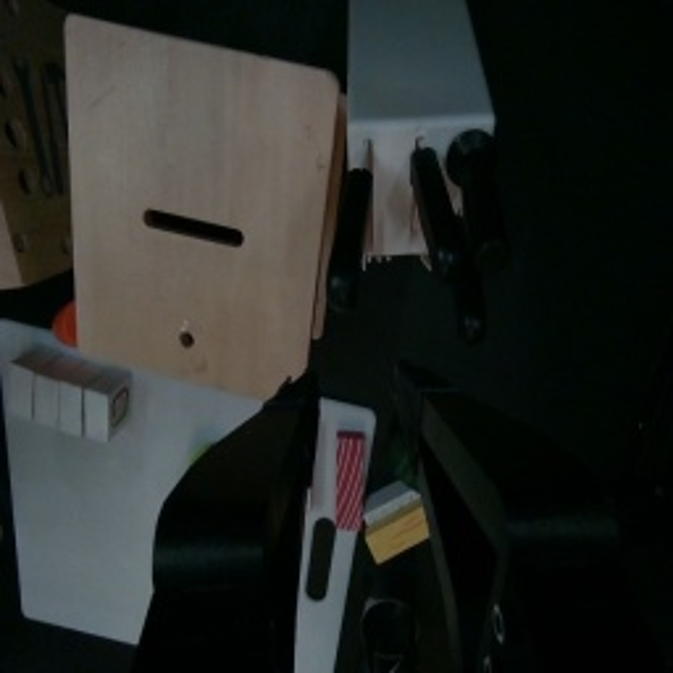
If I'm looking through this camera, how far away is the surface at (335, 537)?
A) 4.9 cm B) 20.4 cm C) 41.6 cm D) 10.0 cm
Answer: C) 41.6 cm
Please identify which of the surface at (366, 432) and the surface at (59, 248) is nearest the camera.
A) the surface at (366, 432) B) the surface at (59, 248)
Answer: B) the surface at (59, 248)
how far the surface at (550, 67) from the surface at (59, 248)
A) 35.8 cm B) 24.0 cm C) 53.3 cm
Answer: A) 35.8 cm
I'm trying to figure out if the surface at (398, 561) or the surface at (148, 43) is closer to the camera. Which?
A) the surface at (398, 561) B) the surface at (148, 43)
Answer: B) the surface at (148, 43)
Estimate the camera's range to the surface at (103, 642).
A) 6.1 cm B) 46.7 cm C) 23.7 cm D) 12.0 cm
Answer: B) 46.7 cm
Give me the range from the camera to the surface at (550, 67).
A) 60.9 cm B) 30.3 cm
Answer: B) 30.3 cm
